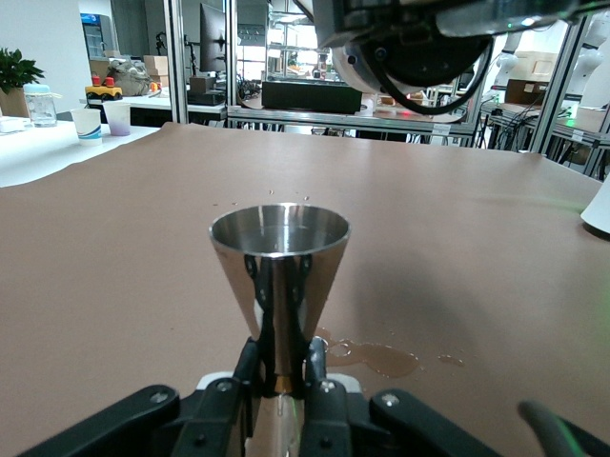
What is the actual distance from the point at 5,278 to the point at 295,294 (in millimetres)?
401

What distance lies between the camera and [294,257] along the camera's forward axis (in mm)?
103

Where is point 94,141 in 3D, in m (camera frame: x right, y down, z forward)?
(-0.547, -0.234, 0.941)

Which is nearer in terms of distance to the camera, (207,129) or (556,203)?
(556,203)

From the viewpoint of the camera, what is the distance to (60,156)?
0.81 m

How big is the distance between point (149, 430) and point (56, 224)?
490mm

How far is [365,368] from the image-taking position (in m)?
0.29

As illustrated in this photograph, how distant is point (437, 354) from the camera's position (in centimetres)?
31.3

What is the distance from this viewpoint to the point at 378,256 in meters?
0.47

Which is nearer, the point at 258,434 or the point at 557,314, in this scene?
the point at 258,434

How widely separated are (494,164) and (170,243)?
88.7cm

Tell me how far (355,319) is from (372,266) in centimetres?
10.8

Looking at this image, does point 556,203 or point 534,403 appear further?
point 556,203

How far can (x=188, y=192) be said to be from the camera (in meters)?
0.63

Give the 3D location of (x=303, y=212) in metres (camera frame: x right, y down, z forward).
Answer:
(-0.002, -0.008, 0.141)

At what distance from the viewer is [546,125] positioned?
3.705 feet

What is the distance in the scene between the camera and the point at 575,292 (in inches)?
16.50
